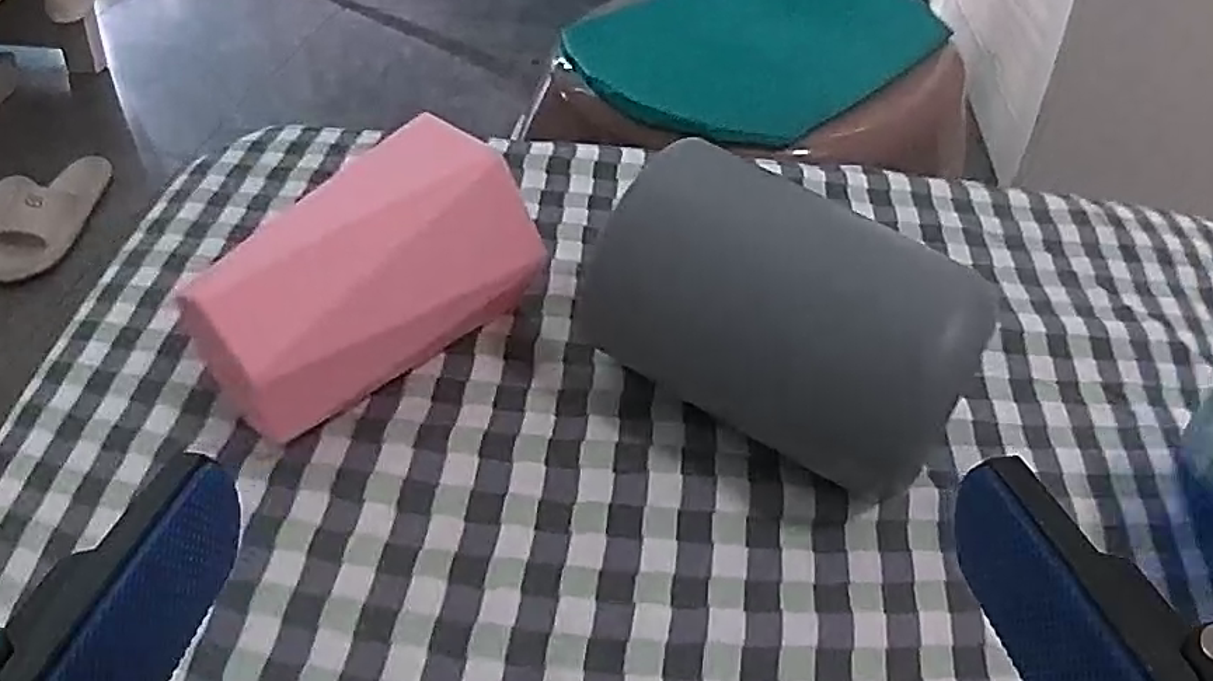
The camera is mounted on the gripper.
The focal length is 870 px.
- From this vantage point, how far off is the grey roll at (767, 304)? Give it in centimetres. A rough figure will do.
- 22 centimetres
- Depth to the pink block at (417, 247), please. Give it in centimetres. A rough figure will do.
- 24 centimetres
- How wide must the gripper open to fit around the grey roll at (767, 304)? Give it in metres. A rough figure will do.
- 0.07 metres
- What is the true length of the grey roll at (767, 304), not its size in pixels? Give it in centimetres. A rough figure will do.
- 10 centimetres
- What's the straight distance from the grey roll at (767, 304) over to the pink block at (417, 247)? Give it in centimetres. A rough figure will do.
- 10 centimetres
